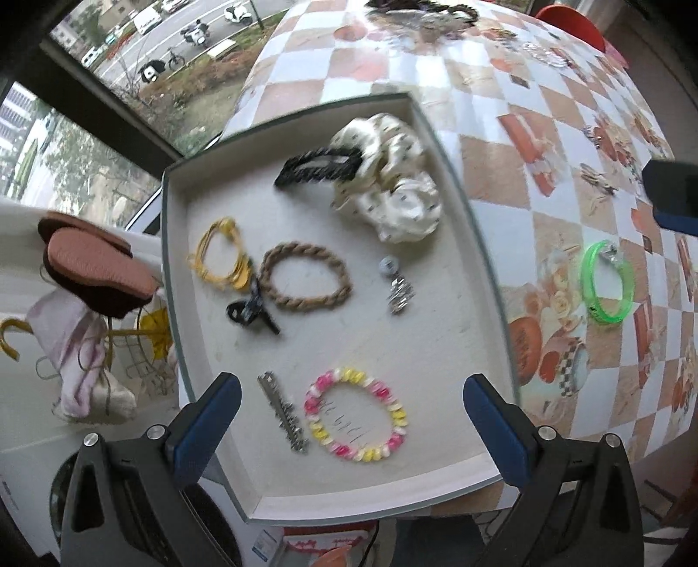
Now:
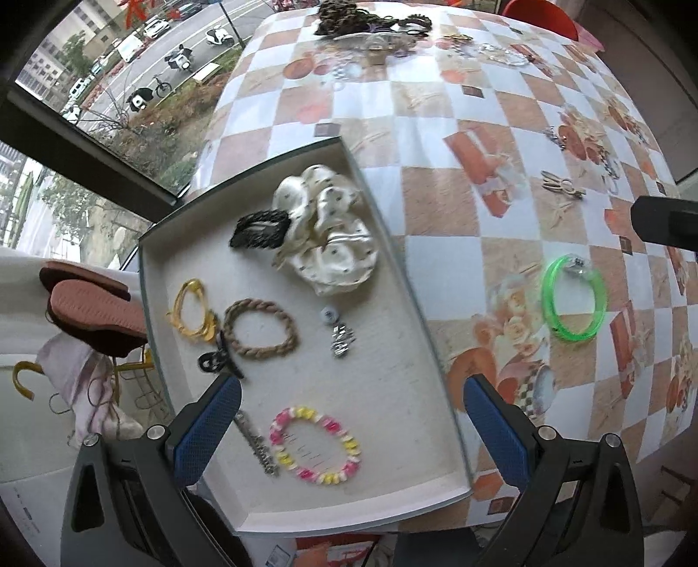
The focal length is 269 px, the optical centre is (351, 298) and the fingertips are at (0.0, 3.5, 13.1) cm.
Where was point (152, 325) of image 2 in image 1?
[170, 267]
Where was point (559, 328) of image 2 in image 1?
[596, 307]
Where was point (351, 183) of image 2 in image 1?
[418, 137]
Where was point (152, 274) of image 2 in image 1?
[175, 211]
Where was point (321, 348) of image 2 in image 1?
[375, 303]
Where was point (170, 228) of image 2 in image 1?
[204, 163]
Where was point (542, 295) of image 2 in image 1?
[582, 275]
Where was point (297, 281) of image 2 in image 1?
[355, 226]
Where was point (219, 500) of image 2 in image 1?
[230, 479]
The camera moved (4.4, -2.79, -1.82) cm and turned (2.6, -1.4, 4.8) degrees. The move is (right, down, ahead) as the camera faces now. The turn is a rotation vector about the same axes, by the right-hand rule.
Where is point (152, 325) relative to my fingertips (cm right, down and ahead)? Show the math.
In image 1: (170, 267)
Lens distortion: too large to triangulate
Depth ≈ 18.9 cm
Right of the camera ≈ -17.5 cm
Down from the camera ≈ 2.4 cm
From the fingertips = (right, down, depth) - fingertips = (-17.5, 2.4, 18.9) - (0.0, 3.5, 13.1) = (-17.5, -1.1, 5.8) cm
Between the fingers? no
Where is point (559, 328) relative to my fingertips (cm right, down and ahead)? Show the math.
In image 1: (596, 307)
Lens distortion: too large to triangulate
Depth ≈ 17.4 cm
Right of the camera ≈ 17.3 cm
Down from the camera ≈ 2.5 cm
From the fingertips = (right, down, depth) - fingertips = (17.3, 2.5, 17.4) - (0.0, 3.5, 13.1) = (17.3, -1.0, 4.3) cm
Between the fingers? no
